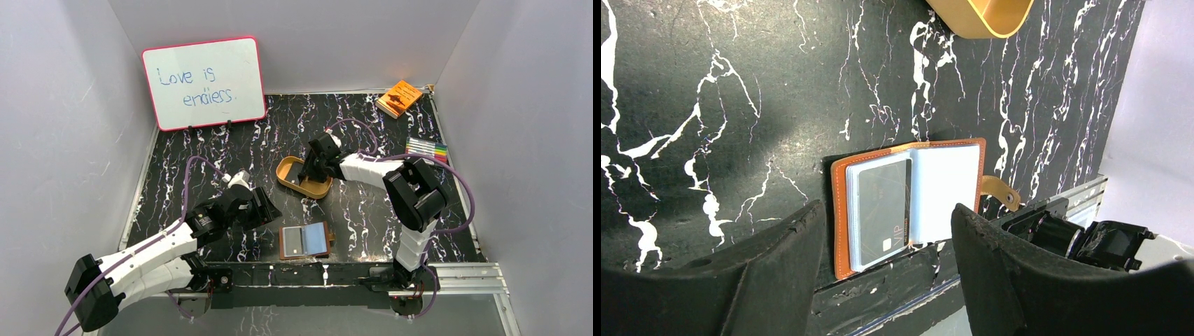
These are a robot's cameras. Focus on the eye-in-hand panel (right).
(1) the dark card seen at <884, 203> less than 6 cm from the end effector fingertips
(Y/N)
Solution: N
